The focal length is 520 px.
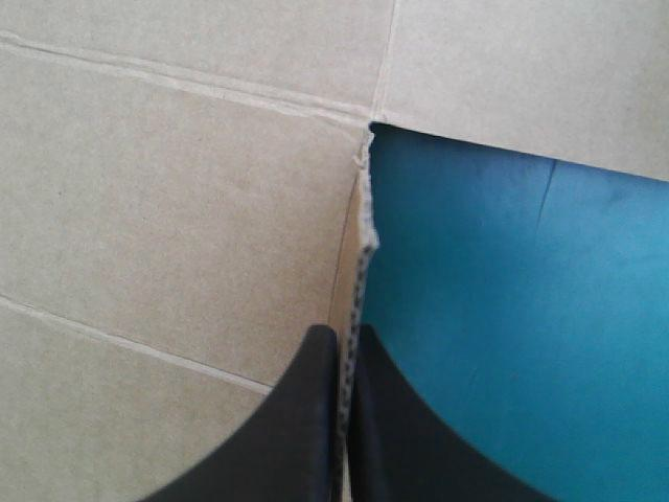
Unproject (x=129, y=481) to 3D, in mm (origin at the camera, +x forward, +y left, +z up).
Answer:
(223, 88, -109)

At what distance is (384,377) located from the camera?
9.3cm

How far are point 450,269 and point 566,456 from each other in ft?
0.261

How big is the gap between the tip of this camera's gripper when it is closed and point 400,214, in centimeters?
7.6

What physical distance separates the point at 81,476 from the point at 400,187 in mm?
187

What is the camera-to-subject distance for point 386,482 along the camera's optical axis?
0.062m

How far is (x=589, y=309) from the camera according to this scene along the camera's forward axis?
0.178 m

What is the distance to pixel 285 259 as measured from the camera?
194 mm

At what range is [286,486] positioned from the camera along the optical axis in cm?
6.1

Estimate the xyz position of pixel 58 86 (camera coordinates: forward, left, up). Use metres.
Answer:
(0.203, 0.107, 0.055)

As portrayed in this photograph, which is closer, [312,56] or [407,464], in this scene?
[407,464]

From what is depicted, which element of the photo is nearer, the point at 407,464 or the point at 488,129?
the point at 407,464

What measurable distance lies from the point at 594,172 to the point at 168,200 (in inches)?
6.00

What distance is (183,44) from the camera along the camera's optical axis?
191 millimetres

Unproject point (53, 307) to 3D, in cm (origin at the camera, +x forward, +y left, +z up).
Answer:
(21.7, 11.7, -3.4)

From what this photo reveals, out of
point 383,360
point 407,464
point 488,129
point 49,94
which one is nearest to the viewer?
point 407,464

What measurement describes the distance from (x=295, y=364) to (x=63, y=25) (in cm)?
17.3

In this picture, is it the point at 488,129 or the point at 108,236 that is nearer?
the point at 488,129

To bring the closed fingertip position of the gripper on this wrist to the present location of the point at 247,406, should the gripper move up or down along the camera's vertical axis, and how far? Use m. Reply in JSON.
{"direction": "down", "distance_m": 0.039}

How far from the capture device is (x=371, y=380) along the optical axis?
3.63 inches

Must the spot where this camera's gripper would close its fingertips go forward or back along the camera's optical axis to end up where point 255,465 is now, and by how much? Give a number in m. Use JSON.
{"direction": "back", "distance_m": 0.056}

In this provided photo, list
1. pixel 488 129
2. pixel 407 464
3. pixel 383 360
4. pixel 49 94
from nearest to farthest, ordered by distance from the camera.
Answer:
1. pixel 407 464
2. pixel 383 360
3. pixel 488 129
4. pixel 49 94

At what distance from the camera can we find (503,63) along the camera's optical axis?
6.71 inches

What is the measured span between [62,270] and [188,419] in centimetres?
8.0

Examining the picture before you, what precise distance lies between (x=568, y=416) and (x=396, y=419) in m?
0.134

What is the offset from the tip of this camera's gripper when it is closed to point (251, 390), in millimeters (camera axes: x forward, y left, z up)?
(82, 34, -33)

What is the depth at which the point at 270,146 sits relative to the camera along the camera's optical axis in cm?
18.9
